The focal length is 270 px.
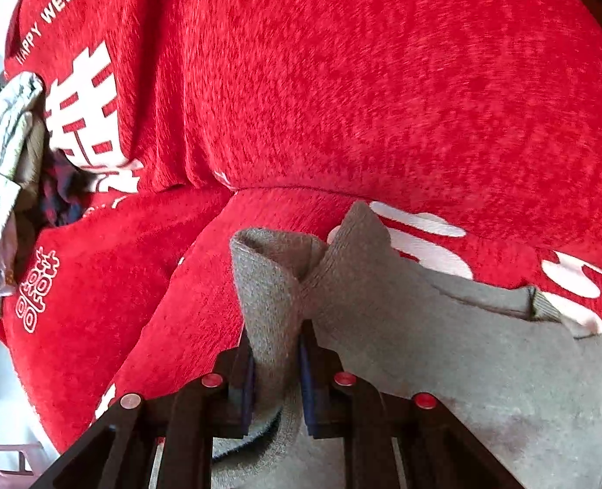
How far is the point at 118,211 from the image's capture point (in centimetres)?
35.0

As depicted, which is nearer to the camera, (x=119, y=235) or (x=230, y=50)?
(x=230, y=50)

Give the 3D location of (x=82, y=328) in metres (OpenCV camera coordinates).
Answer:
(-0.291, 0.110, 0.257)

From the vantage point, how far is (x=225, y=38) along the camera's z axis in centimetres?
15.7

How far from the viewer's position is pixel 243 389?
73mm

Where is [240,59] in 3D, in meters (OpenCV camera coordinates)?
(-0.042, -0.142, 0.165)

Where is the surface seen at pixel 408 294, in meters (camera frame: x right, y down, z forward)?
(0.079, 0.035, 0.183)

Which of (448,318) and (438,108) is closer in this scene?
(438,108)

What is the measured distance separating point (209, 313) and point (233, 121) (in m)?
0.178

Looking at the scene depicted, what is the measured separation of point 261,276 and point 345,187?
165 mm

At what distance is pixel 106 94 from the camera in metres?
0.247

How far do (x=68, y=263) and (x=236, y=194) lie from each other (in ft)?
0.991

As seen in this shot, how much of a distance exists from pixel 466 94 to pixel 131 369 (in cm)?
37.1

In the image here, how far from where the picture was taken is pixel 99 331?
0.256 m

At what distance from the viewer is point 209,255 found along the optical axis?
274 mm

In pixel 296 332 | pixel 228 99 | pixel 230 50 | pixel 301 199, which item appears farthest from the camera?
pixel 301 199

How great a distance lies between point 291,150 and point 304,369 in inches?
7.03

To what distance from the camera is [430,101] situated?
13.2 cm

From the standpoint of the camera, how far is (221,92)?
197 mm

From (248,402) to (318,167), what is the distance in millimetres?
193

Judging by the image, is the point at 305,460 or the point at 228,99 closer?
the point at 305,460

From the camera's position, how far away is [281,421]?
0.307ft

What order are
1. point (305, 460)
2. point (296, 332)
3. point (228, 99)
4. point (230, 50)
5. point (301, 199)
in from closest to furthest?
point (296, 332) < point (305, 460) < point (230, 50) < point (228, 99) < point (301, 199)
